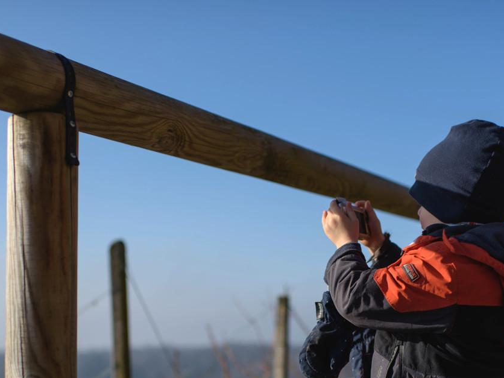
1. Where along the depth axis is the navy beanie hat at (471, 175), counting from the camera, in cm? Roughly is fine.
148 cm
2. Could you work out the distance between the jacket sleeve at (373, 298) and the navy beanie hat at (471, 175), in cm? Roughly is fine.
29 cm
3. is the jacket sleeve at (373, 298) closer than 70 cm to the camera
No
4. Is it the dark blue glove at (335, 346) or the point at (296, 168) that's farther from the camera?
The point at (296, 168)
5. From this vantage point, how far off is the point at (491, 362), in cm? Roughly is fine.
148 cm
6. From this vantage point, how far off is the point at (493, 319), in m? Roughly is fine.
1.47 m
